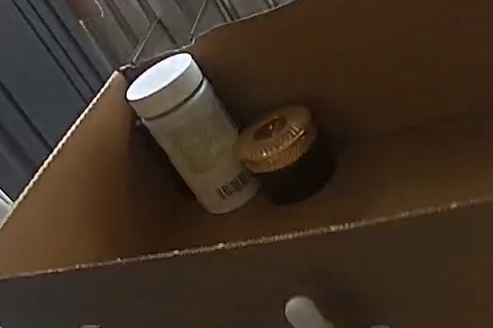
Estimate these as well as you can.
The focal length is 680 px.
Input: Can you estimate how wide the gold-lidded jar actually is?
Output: Approximately 4.9 cm.
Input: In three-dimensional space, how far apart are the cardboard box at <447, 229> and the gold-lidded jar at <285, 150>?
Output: That's roughly 22.4 cm.
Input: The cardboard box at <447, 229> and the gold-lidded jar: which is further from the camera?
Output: The gold-lidded jar is further.
